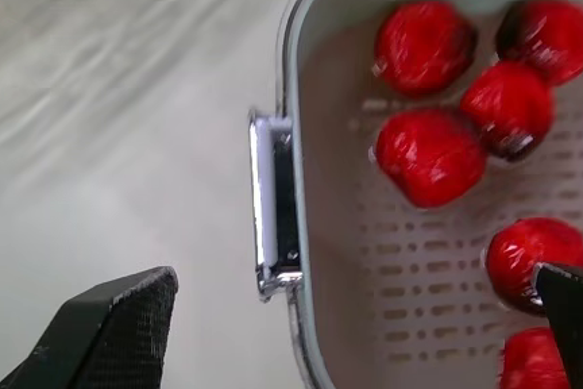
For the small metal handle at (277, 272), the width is 1.1 centimetres.
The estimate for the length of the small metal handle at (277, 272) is 4.4 centimetres.
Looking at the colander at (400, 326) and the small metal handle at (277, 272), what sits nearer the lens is the small metal handle.
